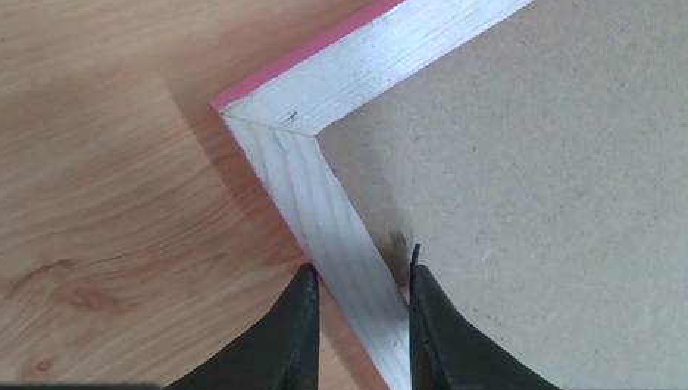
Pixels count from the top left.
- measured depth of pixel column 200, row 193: 6 in
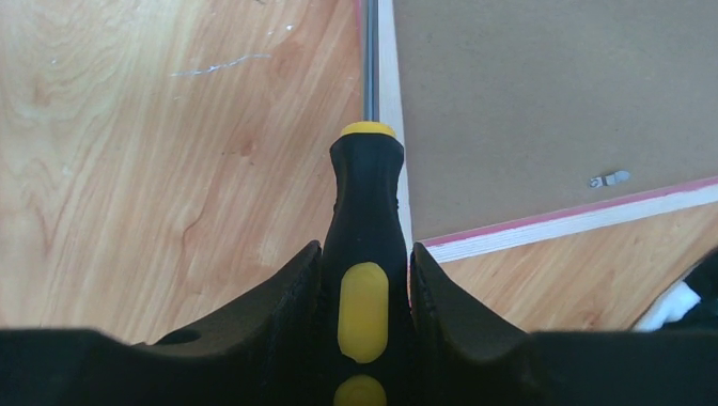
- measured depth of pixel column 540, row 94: 9 in
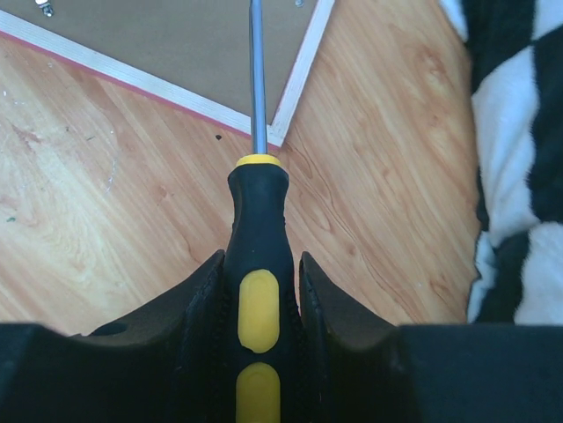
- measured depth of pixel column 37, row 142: 12 in
